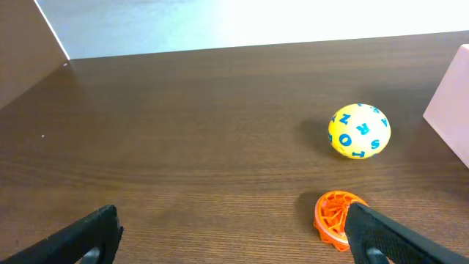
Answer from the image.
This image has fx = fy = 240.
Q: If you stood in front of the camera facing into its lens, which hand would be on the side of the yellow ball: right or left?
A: Left
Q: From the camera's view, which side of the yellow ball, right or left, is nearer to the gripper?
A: Left
